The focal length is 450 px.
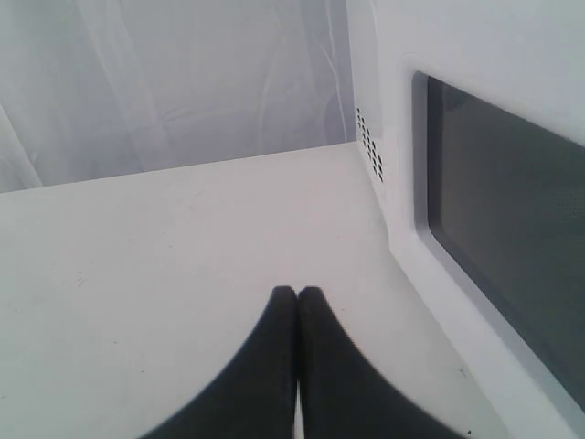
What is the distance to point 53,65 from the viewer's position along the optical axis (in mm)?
596

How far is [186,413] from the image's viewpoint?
65 millimetres

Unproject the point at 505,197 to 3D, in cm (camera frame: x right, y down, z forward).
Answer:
(9.8, -0.1, 20.7)

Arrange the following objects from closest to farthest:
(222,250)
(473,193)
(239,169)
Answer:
(473,193) → (222,250) → (239,169)

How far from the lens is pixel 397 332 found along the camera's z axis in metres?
0.330

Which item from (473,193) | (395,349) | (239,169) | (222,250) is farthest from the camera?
(239,169)

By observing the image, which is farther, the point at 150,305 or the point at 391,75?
the point at 150,305

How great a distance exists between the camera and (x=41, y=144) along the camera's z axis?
26.55 inches

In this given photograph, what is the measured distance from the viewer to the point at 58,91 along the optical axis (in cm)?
61.8

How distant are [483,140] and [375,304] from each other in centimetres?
18.3

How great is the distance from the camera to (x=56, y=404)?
1.148ft

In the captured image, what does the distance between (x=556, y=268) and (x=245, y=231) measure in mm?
316

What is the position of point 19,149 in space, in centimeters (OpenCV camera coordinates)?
(-40.6, -7.4, 68.1)

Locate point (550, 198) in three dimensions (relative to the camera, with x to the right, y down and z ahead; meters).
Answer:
(0.102, 0.000, 0.179)

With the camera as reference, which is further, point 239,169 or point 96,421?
point 239,169

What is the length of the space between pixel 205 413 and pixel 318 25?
54.8 centimetres

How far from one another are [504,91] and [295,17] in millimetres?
425

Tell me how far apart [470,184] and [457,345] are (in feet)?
0.379

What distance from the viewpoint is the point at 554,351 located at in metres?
0.205

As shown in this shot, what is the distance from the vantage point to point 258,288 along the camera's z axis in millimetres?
389

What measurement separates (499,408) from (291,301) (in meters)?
0.212

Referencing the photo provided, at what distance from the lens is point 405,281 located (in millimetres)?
365
